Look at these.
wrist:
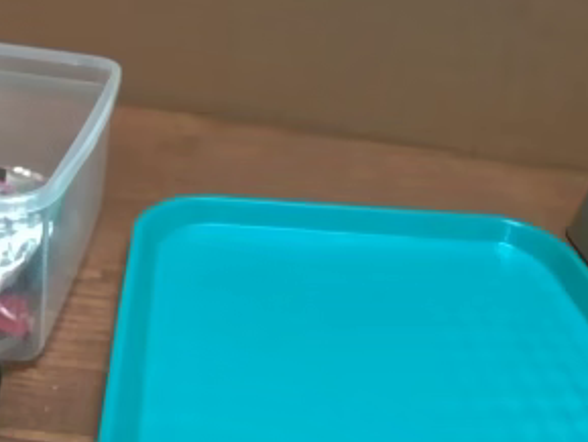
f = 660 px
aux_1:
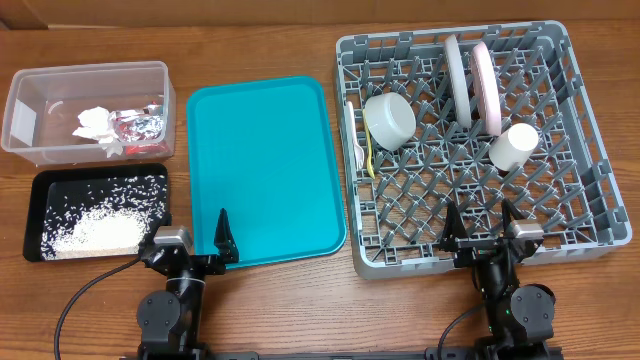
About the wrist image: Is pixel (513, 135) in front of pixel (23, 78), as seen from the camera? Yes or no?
no
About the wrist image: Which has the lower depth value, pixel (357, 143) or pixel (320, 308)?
pixel (320, 308)
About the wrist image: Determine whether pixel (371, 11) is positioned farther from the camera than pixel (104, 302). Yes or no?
yes
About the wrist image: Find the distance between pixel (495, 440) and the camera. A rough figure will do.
324 mm
